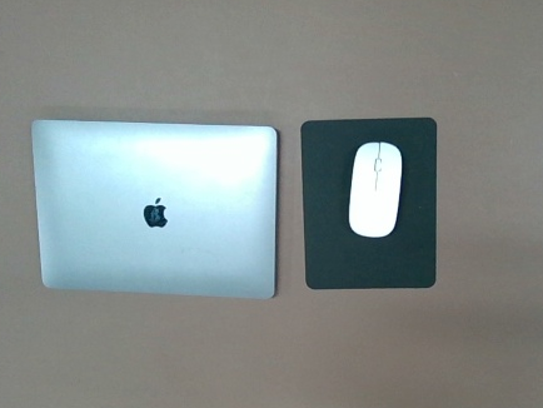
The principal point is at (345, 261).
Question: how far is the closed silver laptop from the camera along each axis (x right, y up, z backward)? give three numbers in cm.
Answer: -23.8, 6.8, -60.2

